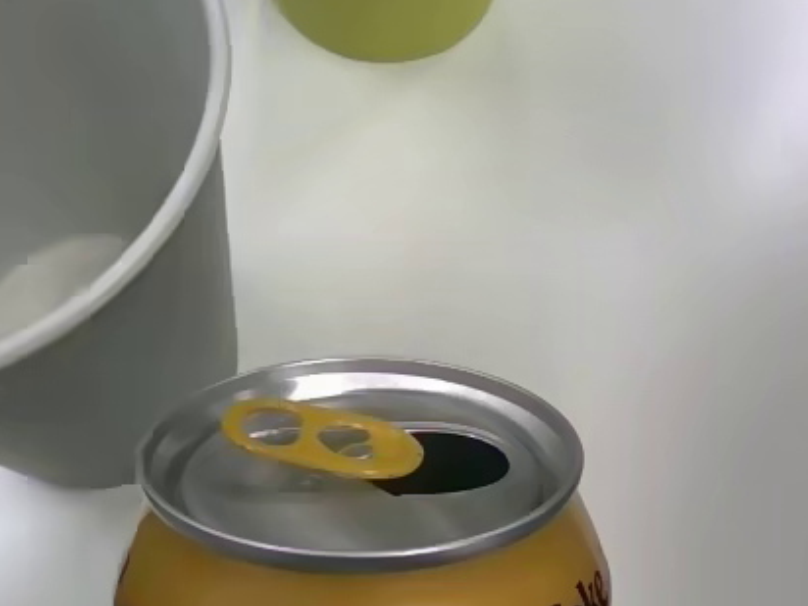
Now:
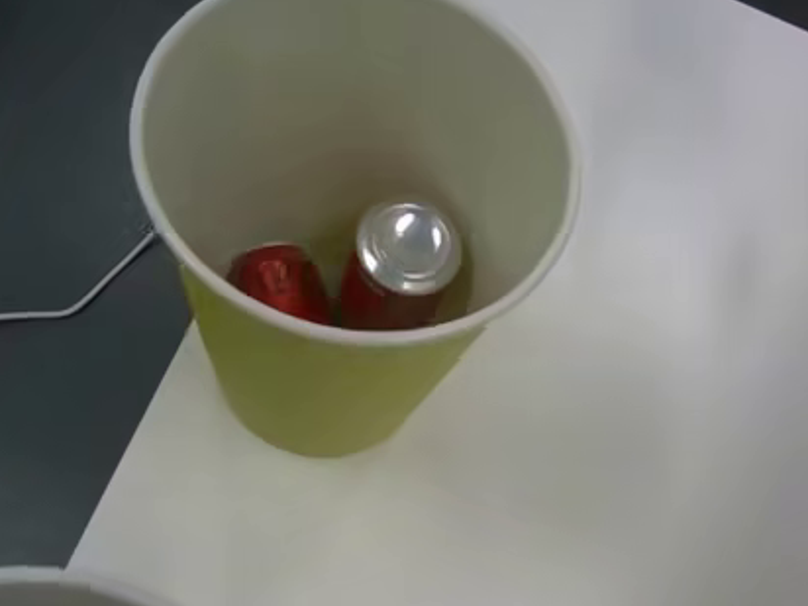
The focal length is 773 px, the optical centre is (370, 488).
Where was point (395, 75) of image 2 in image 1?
out of view
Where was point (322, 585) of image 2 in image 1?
[352, 182]
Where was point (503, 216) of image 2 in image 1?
out of view
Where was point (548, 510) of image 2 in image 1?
[619, 143]
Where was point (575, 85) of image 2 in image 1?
out of view
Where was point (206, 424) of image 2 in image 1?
[253, 16]
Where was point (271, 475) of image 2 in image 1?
[314, 71]
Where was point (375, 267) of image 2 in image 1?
out of view
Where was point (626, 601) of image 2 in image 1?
[698, 245]
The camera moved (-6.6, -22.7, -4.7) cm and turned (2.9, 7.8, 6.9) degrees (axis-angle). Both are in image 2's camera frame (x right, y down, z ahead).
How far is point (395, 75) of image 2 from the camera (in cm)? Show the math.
In image 1: out of view, so can't triangulate
Depth ≈ 42.7 cm
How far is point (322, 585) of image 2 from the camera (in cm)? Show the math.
In image 1: (352, 182)
Lens distortion: small
Corrected for the turn = (352, 182) rotated by (-2.9, -7.8, -6.9) degrees = (213, 233)
Shift in y = 233 - 585 = -352 px
Pixels from centre = 233 - 488 = -255 px
Depth = (focal length × move down - pixels from centre × move ahead) / shift = (773 × (-22.7) - (-255) × (-4.7)) / (-352) = (-17547.1 - 1198.5) / (-352) = -18745.6 / (-352) = 53.3 cm
